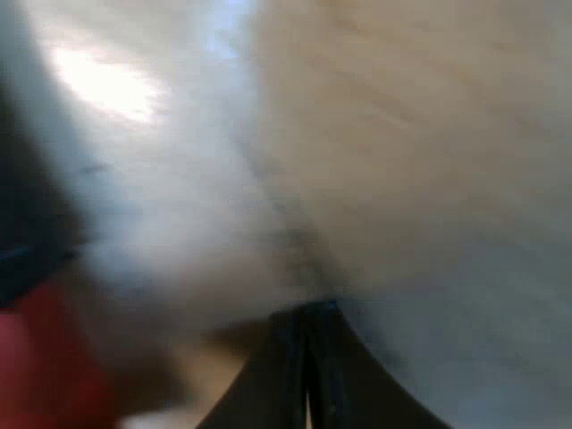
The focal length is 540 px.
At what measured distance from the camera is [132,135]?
4.01 inches

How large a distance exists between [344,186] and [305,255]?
1.7cm

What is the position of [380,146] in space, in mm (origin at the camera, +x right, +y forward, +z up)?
(16, 99, 14)

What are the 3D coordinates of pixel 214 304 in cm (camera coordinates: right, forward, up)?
(-1.7, 11.5, -1.7)

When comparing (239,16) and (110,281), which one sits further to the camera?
(110,281)

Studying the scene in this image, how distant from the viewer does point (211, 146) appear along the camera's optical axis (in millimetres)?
102

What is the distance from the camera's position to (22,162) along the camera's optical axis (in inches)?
4.13

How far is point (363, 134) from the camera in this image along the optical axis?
9.9 centimetres

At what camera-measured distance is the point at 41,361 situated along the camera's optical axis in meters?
0.101

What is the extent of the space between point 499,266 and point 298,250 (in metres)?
0.039

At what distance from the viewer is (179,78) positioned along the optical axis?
0.097 m

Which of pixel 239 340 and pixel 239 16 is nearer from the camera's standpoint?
pixel 239 16

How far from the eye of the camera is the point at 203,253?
111 millimetres

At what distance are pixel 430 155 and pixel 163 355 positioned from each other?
72mm

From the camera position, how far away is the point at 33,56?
0.097 m

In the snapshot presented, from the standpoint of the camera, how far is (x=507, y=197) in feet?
0.333

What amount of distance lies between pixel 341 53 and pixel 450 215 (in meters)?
0.037

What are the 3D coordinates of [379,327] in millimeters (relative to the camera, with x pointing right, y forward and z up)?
(18, 115, -22)

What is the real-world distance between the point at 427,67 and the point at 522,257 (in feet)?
0.136
